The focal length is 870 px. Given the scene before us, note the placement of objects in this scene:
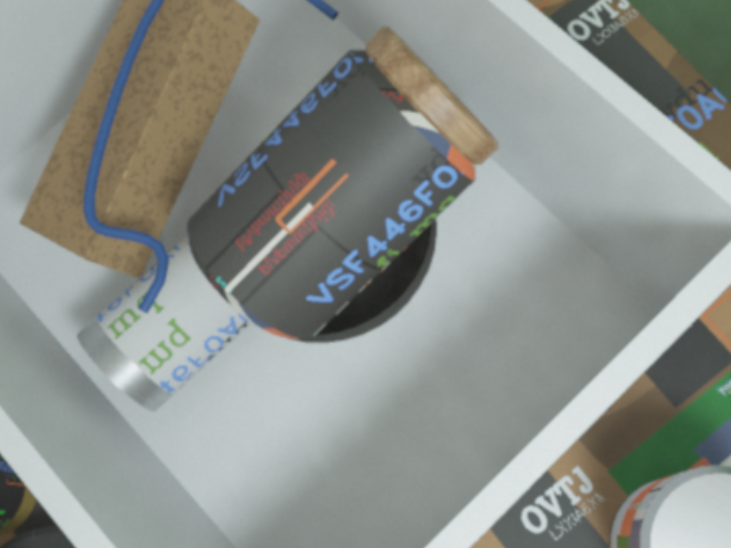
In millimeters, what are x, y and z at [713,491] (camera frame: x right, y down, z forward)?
(157, 98, 378)

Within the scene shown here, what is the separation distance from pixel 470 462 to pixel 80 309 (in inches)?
10.40

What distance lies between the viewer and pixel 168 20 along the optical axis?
19.30 inches

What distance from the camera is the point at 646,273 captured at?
48.4 centimetres

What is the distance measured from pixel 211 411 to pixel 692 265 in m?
0.292

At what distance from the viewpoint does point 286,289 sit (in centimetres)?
39.5

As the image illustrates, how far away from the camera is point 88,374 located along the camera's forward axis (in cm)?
54.8

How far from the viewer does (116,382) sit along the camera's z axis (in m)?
0.482

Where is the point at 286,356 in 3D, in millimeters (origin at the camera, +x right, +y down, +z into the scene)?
(-48, 51, 534)

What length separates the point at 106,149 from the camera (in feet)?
1.604

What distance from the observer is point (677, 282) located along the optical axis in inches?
18.05

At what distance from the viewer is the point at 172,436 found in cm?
52.9

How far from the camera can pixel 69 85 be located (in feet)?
1.923

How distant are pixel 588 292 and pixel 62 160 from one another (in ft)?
1.037

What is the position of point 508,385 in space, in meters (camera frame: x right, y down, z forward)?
(0.085, 0.067, 0.511)
